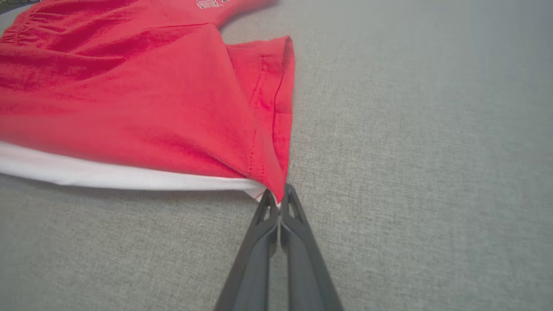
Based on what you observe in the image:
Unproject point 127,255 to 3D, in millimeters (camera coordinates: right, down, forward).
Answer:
(-82, 45, 116)

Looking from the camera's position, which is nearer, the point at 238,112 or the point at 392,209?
the point at 392,209

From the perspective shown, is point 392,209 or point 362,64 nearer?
point 392,209

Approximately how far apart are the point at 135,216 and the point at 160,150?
42 millimetres

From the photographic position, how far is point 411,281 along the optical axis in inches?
3.79

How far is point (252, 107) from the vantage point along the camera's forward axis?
14.5 centimetres

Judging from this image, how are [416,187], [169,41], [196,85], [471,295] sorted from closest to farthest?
1. [471,295]
2. [416,187]
3. [196,85]
4. [169,41]

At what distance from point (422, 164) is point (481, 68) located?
0.122m

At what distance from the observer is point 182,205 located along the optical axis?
0.124 metres

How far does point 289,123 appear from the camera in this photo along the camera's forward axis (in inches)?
5.59

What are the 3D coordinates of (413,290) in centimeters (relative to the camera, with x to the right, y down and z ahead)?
(6.2, 5.2, 9.5)

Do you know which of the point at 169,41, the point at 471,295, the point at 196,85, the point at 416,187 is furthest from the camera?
the point at 169,41

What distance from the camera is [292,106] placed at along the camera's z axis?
0.152m

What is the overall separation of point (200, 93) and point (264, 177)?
0.086m

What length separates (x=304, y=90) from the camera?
6.29 inches

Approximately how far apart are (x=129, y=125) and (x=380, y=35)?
8.95 inches

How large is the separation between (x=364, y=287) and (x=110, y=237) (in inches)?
5.44

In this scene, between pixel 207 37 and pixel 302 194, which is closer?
pixel 302 194

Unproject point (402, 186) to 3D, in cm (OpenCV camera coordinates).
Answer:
(6.9, 0.7, 11.7)

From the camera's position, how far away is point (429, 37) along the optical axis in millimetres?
193

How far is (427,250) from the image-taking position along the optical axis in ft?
0.333

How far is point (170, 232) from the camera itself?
11.7 cm

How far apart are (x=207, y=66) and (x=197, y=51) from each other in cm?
2.4
